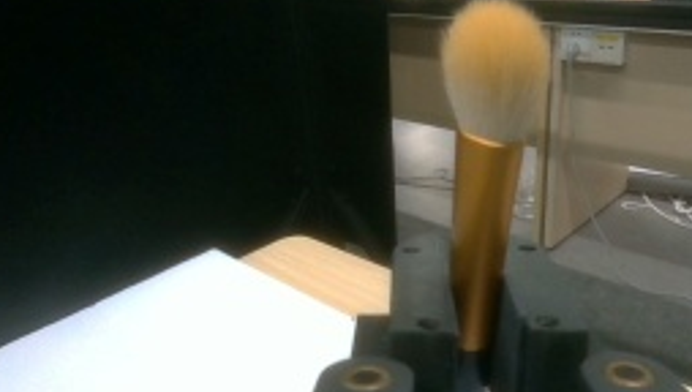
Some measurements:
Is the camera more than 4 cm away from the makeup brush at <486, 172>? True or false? True
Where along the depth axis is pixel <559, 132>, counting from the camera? 162 cm
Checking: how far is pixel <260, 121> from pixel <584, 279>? 101 cm
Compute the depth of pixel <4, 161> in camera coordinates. 89 cm
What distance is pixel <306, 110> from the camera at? 140 cm
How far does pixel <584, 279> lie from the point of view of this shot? 163 cm
